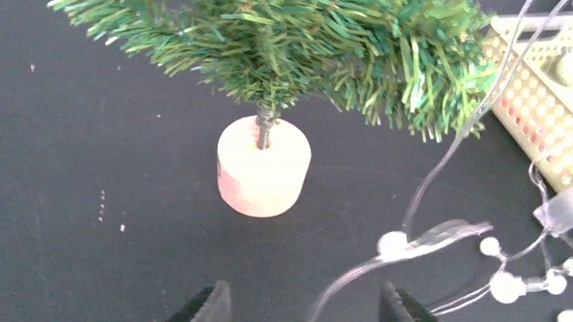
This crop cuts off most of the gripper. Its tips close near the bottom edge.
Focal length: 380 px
Where is the tree vertically relative to where my hand is pointing, in the wrist camera image?
[A] up by 2.5 in [B] down by 2.5 in
[A] up by 2.5 in
The basket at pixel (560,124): nearer than 40 in to the end effector's fingertips?
[A] No [B] Yes
[B] Yes
How much left-right adjustment before the fingers are lined up with the tree in inches?
Left by 0.3 in
How far is it, along the gripper's heading, from the fingertips to the tree?
[A] 2.8 in [B] 0.6 in [C] 1.6 in [D] 1.0 in
[A] 2.8 in
